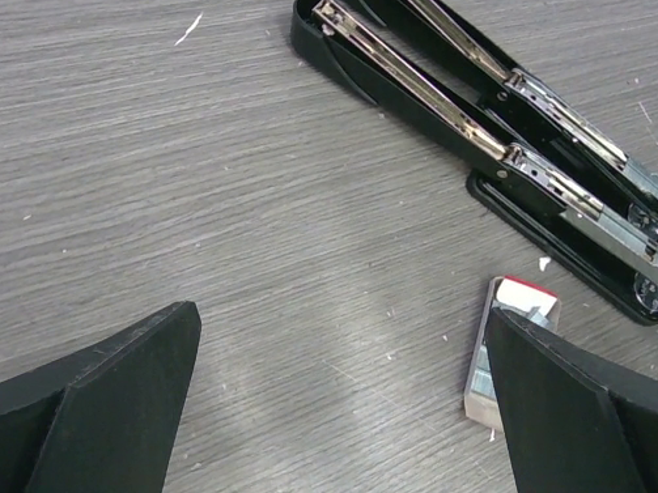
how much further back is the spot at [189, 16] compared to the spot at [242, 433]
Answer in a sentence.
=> That's about 0.042 meters.
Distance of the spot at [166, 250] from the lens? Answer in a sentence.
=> That's 0.246 meters.
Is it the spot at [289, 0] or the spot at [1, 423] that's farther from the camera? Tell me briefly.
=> Farther: the spot at [289, 0]
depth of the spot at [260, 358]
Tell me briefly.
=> 0.246 meters, roughly.
